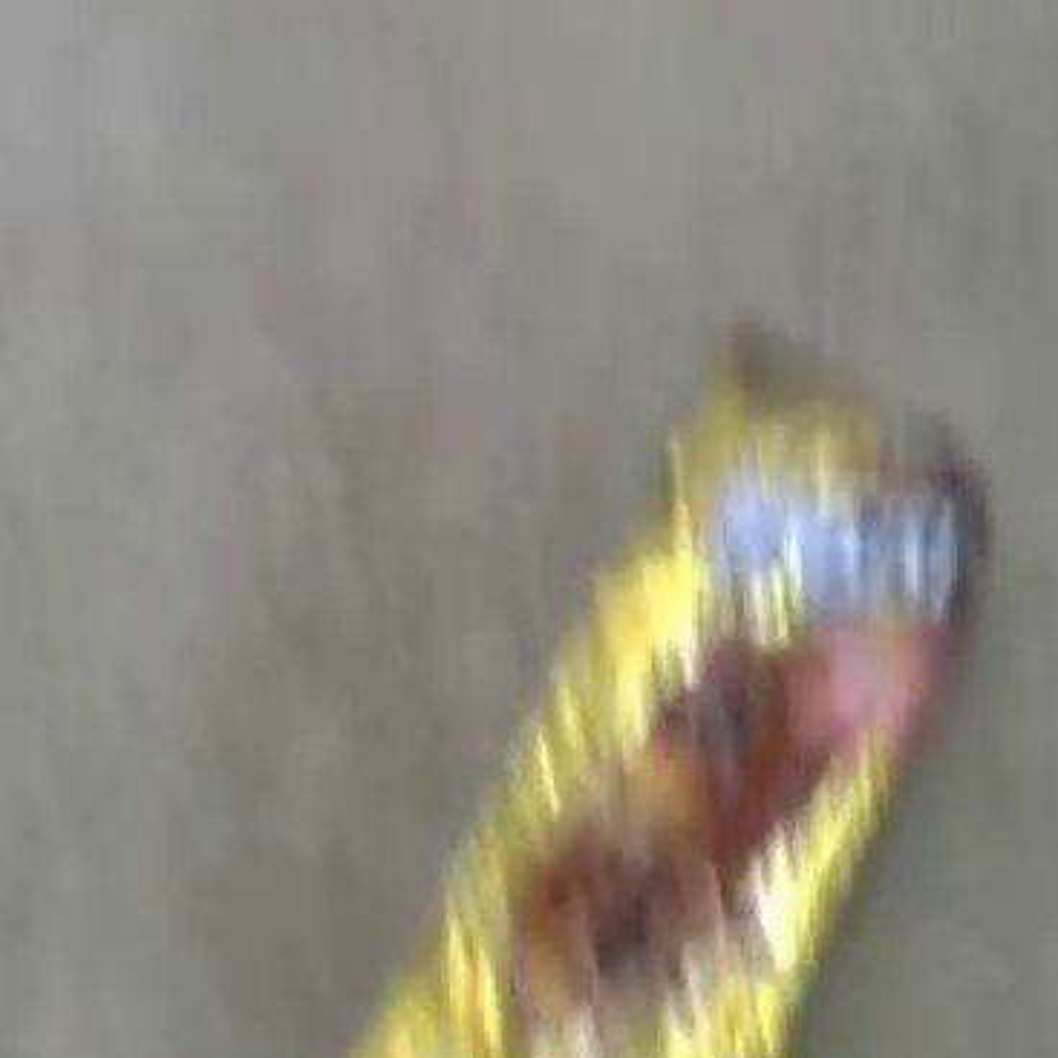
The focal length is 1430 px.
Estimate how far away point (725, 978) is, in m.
0.28
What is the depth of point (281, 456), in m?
0.39
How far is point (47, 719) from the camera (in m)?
0.36
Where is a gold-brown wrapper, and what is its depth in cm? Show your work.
Pixel: (583, 1030)
Opposite edges: (475, 830), (797, 1004)
Apparent size = √((797 − 475)² + (1004 − 830)²) = 366 px
Physical size ≈ 7.1 cm
Depth = focal length × physical size / apparent size = 1430 × 7.1 / 366 = 27.7 cm
